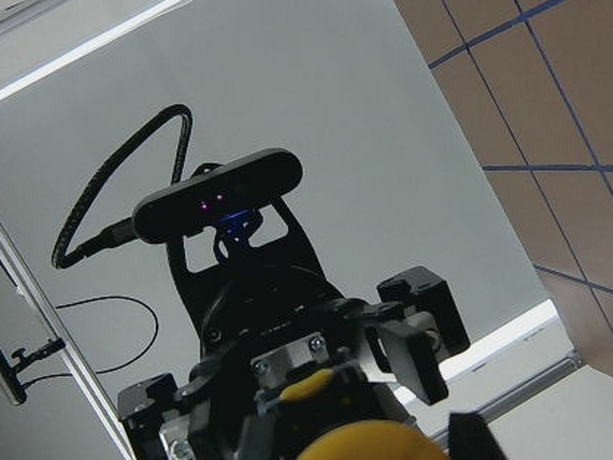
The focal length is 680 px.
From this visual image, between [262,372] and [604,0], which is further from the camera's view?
[604,0]

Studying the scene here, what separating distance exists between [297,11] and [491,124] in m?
1.289

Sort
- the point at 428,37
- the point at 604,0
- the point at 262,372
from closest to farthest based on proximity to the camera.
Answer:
the point at 262,372, the point at 604,0, the point at 428,37

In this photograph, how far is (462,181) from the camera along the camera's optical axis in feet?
7.894

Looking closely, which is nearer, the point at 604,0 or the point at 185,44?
the point at 604,0

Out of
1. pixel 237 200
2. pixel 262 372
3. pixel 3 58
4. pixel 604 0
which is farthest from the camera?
pixel 3 58

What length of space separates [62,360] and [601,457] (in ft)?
6.509

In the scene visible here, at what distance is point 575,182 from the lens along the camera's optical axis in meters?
1.039

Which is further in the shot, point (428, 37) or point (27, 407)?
point (27, 407)

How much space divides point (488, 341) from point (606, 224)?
4.987 ft

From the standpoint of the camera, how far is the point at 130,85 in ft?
7.556

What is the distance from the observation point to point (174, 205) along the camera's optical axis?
0.318 meters

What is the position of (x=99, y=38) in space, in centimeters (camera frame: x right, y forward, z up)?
(-69.3, 227.5, 64.0)

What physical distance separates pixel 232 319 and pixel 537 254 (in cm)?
116.4

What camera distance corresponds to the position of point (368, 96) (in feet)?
7.735

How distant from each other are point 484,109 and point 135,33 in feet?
4.812

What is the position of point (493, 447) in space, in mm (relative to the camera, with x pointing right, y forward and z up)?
(38, 140, -44)

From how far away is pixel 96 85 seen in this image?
2.295m

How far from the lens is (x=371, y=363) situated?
0.251m

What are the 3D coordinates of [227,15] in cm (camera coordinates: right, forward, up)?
(-26.9, 230.4, 72.9)

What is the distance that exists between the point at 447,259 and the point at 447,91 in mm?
1185

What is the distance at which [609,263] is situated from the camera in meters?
1.087

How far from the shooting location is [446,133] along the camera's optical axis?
2386mm
